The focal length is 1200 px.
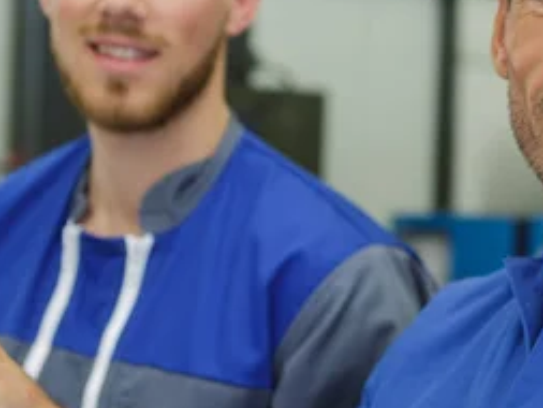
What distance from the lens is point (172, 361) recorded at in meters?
1.19

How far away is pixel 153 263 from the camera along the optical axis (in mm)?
1253

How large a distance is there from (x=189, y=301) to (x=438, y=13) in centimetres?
393

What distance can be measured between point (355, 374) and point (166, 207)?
0.93ft

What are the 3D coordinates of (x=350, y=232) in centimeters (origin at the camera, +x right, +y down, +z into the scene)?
(8, 3, 122)

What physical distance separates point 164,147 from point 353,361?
1.08 feet

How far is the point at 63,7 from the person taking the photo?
51.7 inches

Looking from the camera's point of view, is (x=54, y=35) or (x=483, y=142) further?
(x=483, y=142)

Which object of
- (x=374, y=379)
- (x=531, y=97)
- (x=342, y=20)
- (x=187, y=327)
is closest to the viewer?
(x=531, y=97)

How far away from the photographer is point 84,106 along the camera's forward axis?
131cm

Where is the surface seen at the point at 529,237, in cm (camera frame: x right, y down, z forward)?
(85, 11, 394)

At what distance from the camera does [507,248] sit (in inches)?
152

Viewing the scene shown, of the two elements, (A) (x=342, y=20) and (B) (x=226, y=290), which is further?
(A) (x=342, y=20)

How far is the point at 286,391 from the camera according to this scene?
1.14 meters

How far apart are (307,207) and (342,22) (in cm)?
341

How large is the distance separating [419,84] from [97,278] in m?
3.72

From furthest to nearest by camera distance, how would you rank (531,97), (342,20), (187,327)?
(342,20) → (187,327) → (531,97)

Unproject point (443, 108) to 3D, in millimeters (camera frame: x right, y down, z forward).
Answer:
(710, -396, 4945)

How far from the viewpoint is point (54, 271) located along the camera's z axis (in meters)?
1.34

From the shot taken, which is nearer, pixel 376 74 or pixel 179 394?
pixel 179 394

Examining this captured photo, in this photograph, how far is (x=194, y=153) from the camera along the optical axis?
130cm

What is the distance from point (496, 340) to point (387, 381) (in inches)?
4.6

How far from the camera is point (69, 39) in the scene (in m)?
1.32
